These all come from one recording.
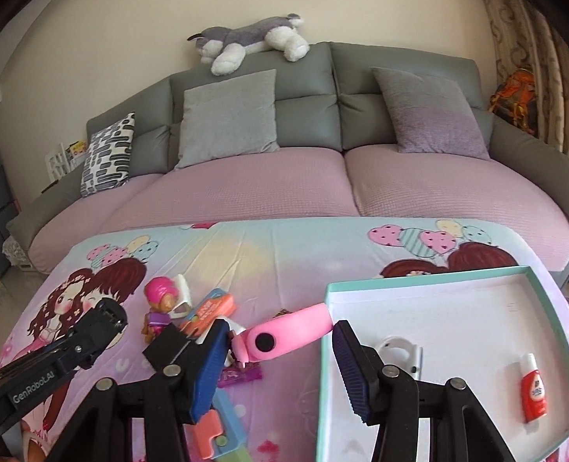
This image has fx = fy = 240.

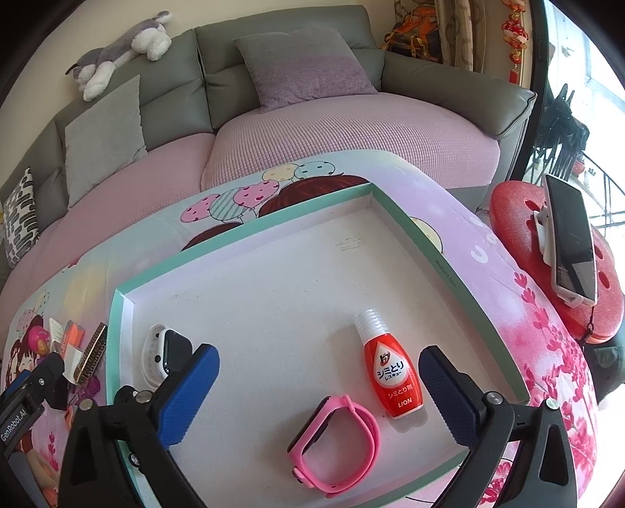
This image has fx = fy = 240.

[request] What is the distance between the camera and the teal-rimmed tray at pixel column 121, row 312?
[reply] 18.4 cm.
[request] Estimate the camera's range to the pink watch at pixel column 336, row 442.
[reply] 12.5 cm.
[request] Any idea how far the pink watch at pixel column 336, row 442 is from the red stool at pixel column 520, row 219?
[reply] 33.0 cm.
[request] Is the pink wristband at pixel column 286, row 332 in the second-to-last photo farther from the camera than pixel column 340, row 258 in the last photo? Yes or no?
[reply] No.
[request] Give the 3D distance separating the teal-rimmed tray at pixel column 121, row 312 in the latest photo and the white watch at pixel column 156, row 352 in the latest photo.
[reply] 9.8 cm.
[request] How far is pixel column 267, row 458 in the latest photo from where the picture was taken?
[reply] 12.2 cm.
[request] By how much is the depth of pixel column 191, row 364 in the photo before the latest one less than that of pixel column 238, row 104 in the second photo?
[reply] 58.7 cm.
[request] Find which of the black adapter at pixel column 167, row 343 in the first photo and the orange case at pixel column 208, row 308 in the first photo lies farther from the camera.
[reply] The orange case.
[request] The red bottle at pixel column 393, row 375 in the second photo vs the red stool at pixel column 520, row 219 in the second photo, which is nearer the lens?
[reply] The red bottle.
